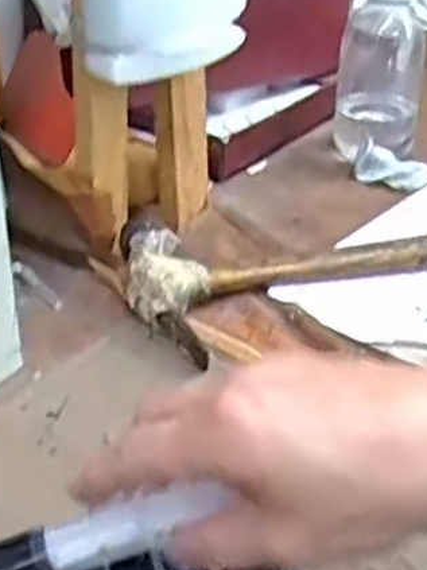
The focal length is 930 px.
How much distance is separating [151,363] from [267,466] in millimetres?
291

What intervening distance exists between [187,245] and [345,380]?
1.243 feet

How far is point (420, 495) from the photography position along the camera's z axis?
0.940 feet

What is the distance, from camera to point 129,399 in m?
0.546

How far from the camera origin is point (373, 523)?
0.290m

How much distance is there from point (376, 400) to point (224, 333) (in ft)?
0.995

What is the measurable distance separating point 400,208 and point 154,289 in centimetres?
23.2

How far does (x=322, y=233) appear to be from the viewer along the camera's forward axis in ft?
2.338

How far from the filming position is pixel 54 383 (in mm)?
557

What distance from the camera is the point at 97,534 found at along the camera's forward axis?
13.19 inches

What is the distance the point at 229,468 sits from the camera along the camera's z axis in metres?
0.296

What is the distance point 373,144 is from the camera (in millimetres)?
780

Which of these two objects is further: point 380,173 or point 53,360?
point 380,173

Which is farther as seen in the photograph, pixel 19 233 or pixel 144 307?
pixel 19 233

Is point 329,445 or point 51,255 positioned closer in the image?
point 329,445

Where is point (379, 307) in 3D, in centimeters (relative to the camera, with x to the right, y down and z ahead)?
(10.8, 1.5, 61.5)

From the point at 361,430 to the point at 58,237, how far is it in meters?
0.423

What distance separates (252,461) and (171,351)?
29.2cm

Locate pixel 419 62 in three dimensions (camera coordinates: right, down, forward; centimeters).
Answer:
(17.9, -19.3, 81.5)

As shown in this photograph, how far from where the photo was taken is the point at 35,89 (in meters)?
0.773

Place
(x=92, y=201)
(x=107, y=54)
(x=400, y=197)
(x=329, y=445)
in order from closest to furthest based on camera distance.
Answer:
1. (x=329, y=445)
2. (x=107, y=54)
3. (x=92, y=201)
4. (x=400, y=197)

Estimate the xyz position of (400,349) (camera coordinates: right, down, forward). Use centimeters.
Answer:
(11.5, 4.0, 58.0)

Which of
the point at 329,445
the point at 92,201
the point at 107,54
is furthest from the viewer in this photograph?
the point at 92,201
